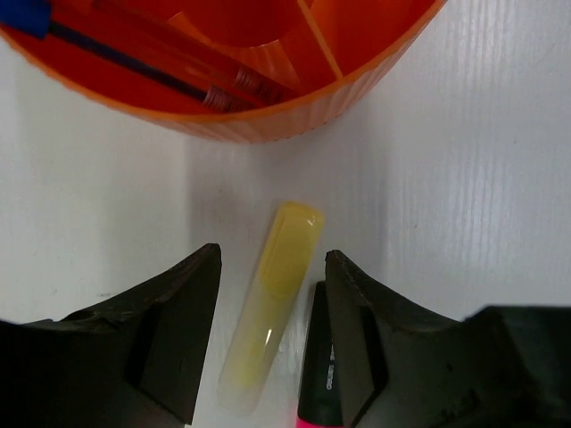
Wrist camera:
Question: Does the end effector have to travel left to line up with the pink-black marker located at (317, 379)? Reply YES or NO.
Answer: NO.

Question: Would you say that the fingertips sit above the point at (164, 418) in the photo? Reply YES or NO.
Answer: YES.

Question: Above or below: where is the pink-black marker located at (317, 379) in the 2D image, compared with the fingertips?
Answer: Below.

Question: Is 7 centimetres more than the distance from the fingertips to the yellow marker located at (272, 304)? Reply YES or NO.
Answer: YES.

